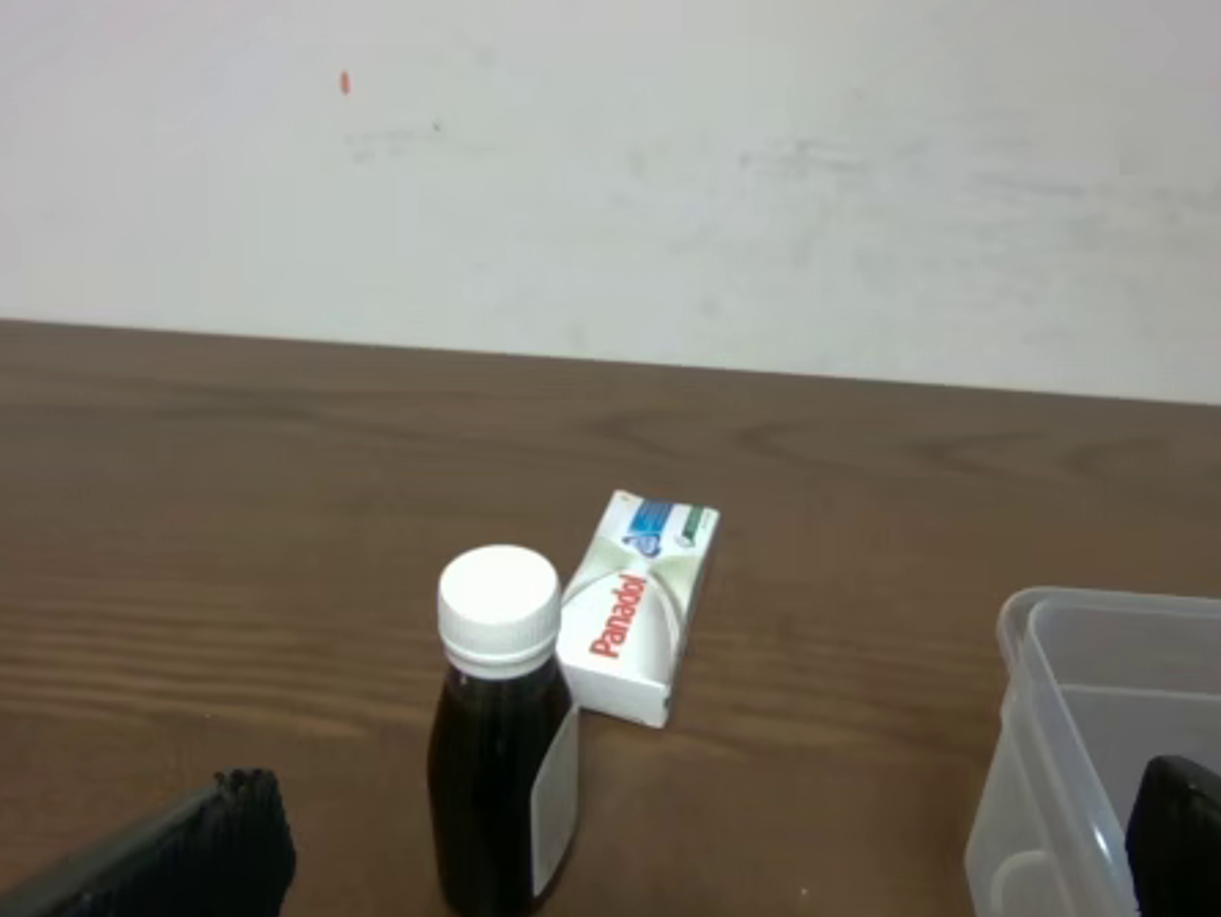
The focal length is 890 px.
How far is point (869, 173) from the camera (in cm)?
54.6
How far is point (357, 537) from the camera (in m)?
0.422
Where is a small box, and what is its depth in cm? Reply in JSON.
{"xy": [641, 570], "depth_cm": 36.7}
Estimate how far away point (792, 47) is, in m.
0.509
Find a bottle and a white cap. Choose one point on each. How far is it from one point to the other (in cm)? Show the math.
Bottle: pixel (502, 754), depth ≈ 22.4 cm
White cap: pixel (496, 584), depth ≈ 21.8 cm
Gap across the image ≈ 4.3 cm
Depth gap = 22.4 − 21.8 = 0.6 cm
Straight-line distance = √(gap across the image² + depth gap²) = √(4.3² + 0.6²) = 4.3 cm
